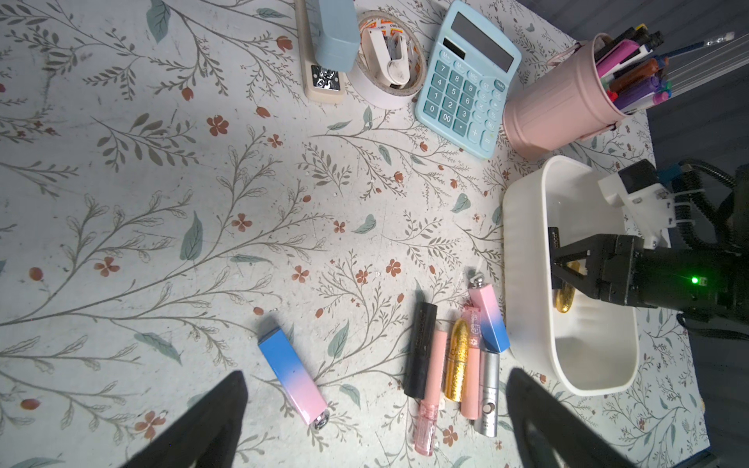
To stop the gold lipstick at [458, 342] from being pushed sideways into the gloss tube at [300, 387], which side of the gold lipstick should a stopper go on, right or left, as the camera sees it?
left

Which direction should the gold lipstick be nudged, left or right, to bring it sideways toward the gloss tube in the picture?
left

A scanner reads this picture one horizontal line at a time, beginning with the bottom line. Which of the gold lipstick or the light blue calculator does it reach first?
the gold lipstick

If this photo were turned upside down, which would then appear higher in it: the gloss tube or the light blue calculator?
the gloss tube

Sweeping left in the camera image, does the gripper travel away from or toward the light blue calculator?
away from

